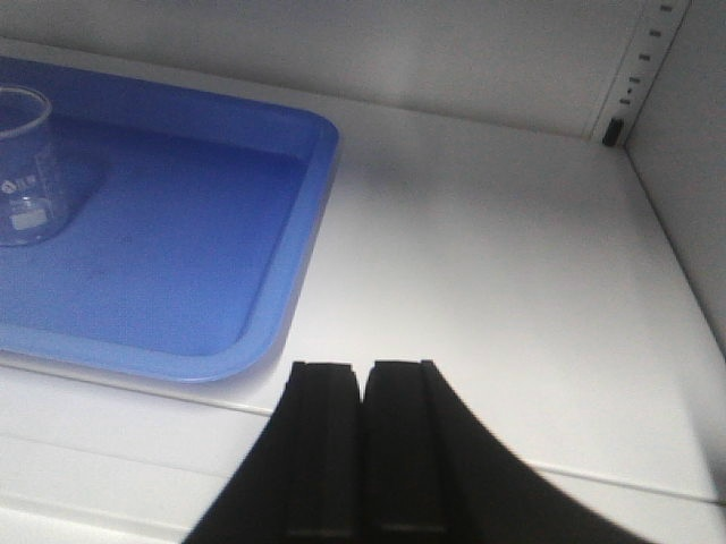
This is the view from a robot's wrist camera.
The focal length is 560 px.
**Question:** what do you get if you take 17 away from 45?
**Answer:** you get 28

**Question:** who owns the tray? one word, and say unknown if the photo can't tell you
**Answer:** unknown

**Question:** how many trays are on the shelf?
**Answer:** there's one tray on the shelf.

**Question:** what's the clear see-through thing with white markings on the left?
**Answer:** it's a beaker.

**Question:** For this image, determine the depth of the blue tray at column 284, row 283.
**Answer:** 29.3 centimeters

